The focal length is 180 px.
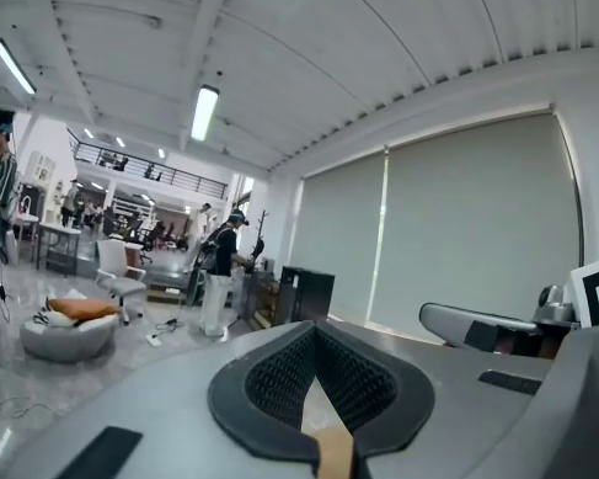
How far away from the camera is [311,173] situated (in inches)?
120.27

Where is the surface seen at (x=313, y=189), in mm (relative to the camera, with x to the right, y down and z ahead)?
(224, -847, 3029)

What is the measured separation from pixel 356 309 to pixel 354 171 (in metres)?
1.718

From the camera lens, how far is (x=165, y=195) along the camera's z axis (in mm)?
4445

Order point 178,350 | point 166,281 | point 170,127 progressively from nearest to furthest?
point 178,350
point 170,127
point 166,281

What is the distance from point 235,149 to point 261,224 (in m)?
1.667

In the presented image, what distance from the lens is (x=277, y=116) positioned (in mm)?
2126

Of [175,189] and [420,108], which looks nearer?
[420,108]

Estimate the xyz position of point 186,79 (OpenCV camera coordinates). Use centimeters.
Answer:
(-125.2, -169.6, 143.4)

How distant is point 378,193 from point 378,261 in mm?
760

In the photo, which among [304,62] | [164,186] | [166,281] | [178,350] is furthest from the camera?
[164,186]

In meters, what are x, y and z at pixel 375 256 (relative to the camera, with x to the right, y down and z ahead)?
(0.797, 0.187, 1.854)

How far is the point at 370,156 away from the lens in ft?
6.888

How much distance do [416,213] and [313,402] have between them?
1885 mm

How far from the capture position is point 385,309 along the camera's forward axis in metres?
1.651

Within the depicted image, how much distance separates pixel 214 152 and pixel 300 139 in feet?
6.014

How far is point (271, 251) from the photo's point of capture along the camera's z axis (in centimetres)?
339.7

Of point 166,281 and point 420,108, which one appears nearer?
point 420,108

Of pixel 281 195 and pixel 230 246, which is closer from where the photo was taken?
pixel 230 246

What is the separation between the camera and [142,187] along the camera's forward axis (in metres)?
4.273

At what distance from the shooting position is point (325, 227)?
102.49 inches

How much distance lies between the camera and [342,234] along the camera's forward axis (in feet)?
7.571

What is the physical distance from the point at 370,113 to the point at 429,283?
75.31 inches
